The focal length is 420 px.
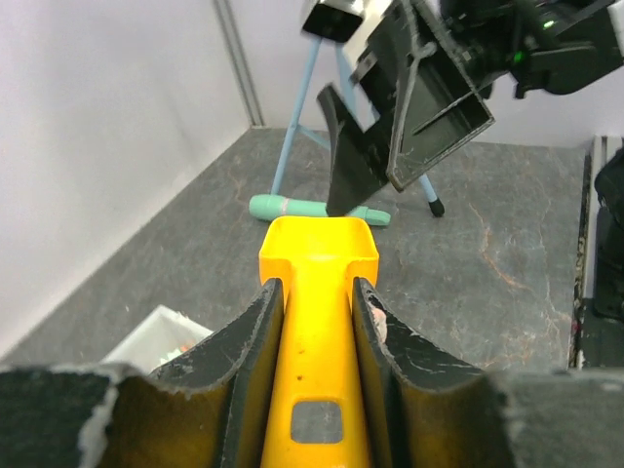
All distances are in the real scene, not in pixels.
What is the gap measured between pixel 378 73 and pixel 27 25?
55.2 cm

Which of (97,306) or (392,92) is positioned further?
(97,306)

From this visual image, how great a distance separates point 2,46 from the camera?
57.9cm

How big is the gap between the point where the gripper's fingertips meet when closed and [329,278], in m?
0.016

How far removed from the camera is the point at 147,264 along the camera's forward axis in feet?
2.312

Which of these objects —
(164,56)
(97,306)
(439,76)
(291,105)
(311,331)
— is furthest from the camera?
(291,105)

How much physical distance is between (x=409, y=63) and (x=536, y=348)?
0.359 meters

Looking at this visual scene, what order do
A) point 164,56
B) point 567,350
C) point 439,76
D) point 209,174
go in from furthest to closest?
point 209,174 → point 164,56 → point 567,350 → point 439,76

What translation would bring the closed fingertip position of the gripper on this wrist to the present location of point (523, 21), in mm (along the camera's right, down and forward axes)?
(161, -183, 169)

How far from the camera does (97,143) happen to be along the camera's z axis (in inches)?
28.29

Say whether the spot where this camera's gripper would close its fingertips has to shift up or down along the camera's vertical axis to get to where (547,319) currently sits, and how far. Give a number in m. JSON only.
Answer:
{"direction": "down", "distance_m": 0.081}

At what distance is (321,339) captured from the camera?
13.7cm

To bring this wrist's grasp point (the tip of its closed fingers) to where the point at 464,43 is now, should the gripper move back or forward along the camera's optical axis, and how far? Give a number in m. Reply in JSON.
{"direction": "forward", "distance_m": 0.180}

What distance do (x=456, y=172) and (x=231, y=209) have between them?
407 mm

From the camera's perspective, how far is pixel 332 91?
359 millimetres

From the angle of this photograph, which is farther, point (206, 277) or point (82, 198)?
point (82, 198)

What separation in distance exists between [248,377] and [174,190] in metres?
0.838

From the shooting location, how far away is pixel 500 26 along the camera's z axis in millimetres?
330

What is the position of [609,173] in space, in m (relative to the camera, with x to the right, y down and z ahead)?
(0.328, -0.067, 0.452)

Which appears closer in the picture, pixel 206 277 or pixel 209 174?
pixel 206 277

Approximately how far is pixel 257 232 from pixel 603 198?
0.488 m

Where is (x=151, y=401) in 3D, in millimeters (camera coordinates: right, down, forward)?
(-15, 16, 40)

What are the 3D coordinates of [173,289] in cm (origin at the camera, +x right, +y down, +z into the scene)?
(-21.2, 8.4, 64.8)

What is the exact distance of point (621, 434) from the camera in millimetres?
30

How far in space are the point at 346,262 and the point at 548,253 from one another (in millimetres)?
485

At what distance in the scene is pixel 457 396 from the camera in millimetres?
40

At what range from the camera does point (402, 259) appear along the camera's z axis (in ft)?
1.964
